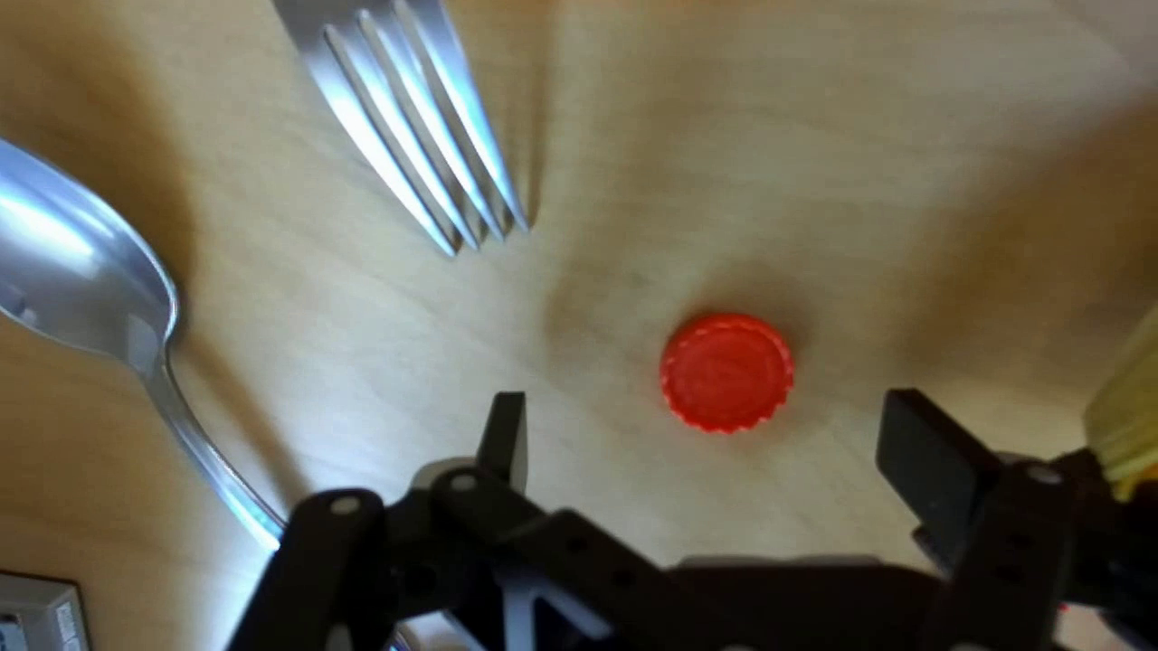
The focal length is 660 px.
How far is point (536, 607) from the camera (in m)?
0.09
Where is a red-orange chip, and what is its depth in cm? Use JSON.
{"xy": [726, 373], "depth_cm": 16.3}
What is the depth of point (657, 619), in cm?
7.6
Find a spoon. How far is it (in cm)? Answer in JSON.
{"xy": [82, 263], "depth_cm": 14.9}
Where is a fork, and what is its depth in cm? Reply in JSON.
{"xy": [408, 118], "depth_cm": 13.2}
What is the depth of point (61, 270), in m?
0.15
